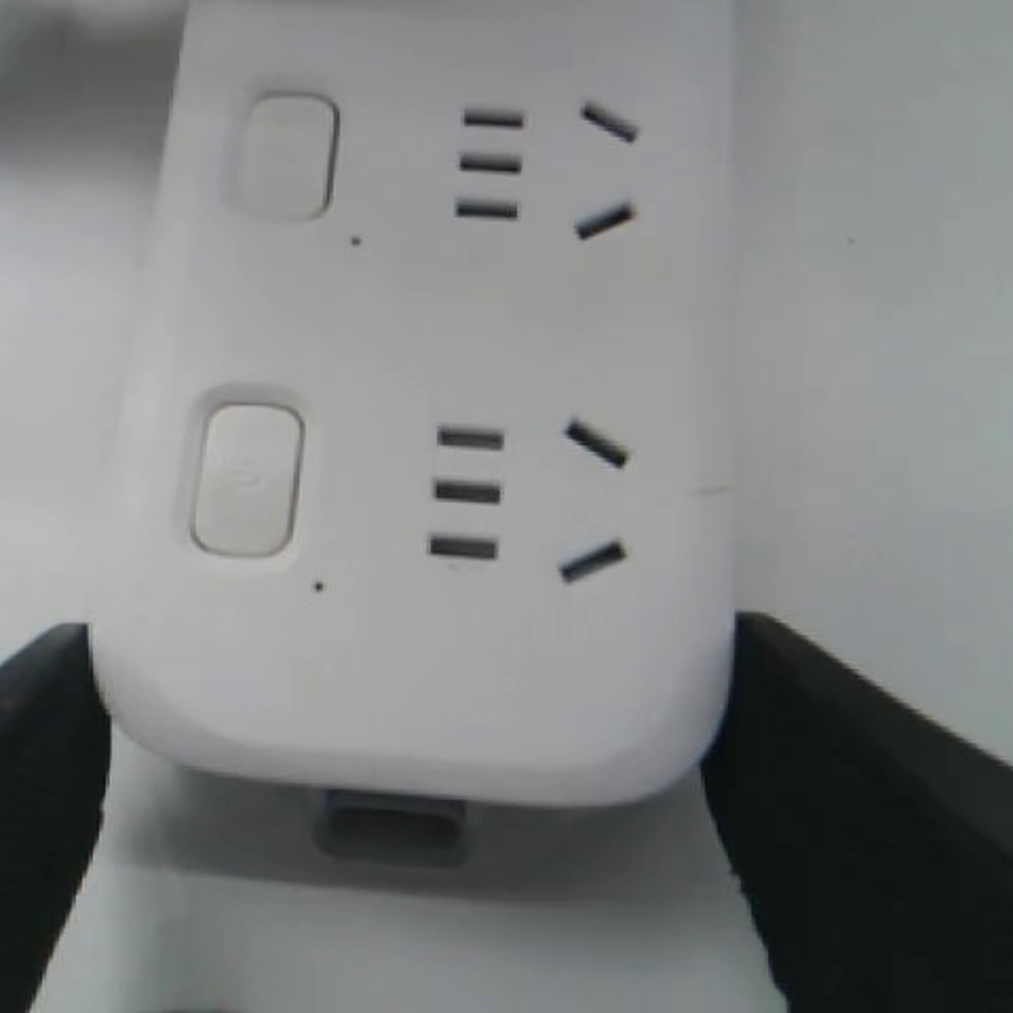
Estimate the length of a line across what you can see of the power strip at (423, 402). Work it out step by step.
True size: about 6.4 cm
Endpoints: (125, 402), (727, 402)
Size in pixels = 727 - 125 = 602 px
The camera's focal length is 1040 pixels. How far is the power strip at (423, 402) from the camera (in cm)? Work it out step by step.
Depth = focal length * true size / size in pixels = 1040 * 6.4 / 602 = 11.1 cm
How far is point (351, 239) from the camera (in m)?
0.12
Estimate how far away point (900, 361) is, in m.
0.15
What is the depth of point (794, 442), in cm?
14.9
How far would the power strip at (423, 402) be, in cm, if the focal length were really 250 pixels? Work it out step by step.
Depth = focal length * true size / size in pixels = 250 * 6.4 / 602 = 2.7 cm
